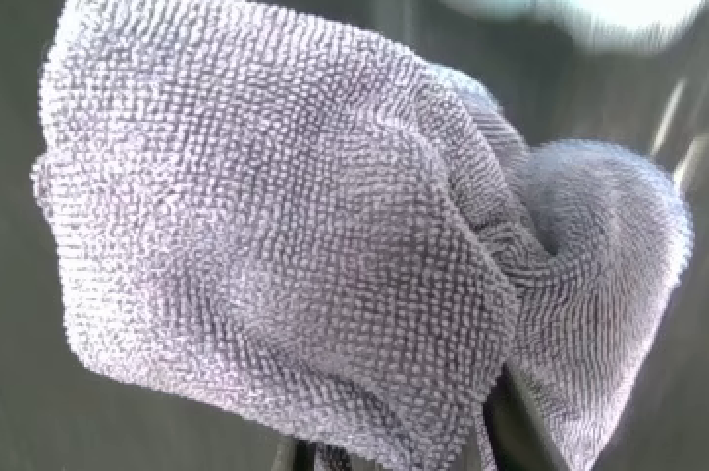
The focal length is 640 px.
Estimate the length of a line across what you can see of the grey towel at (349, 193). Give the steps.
Physical size ≈ 5.6 cm
Edges: (248, 419), (412, 54)
Size in pixels = √((412 − 248)² + (419 − 54)²) = 400 px
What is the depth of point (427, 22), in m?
0.18
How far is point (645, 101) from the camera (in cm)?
20.2
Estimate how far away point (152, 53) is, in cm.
7.4
